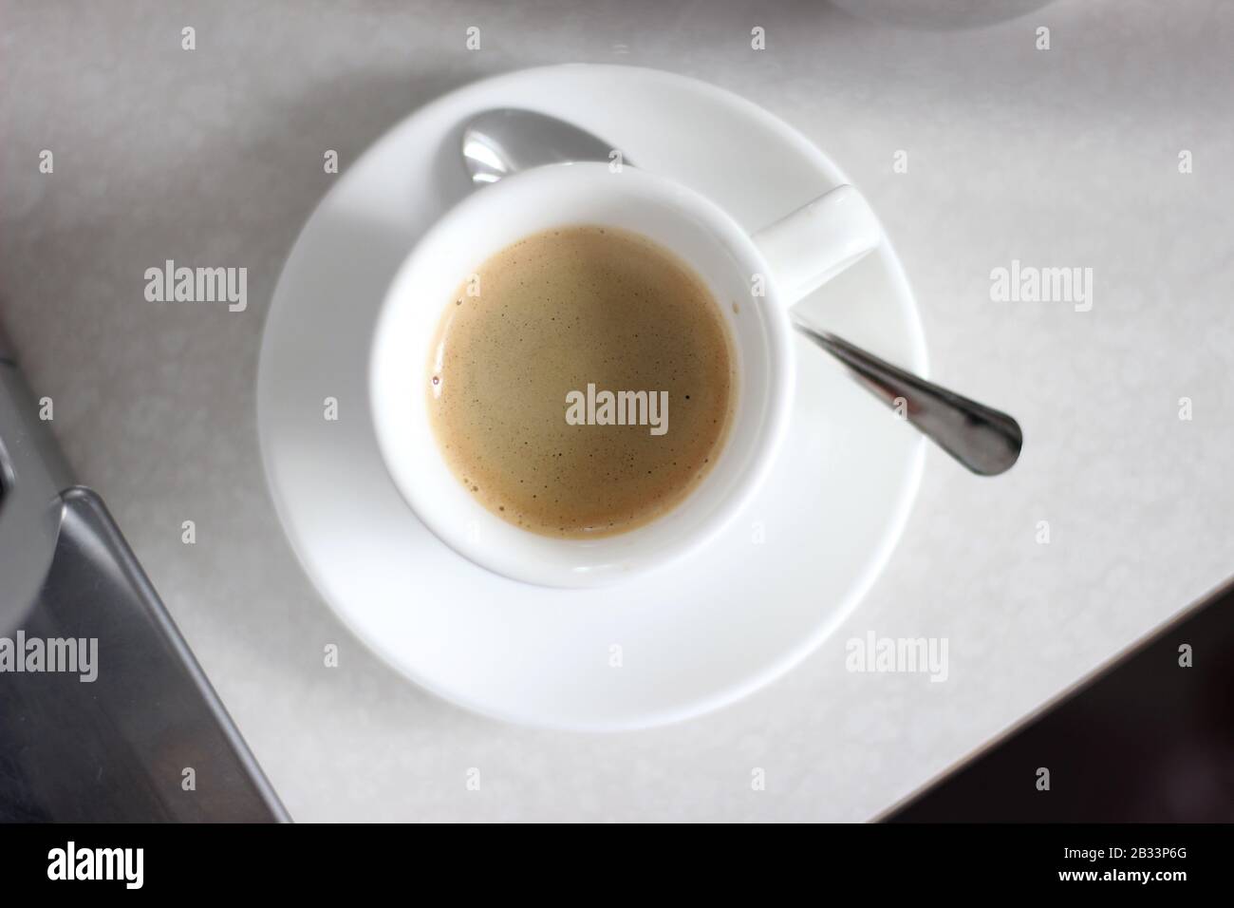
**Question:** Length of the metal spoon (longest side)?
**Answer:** About 111 millimetres.

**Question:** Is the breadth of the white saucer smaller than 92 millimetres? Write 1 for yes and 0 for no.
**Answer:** 0

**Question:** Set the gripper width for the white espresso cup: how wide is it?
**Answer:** I'd estimate 67 millimetres.

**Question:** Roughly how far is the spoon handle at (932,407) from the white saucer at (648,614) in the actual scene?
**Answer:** roughly 62 millimetres

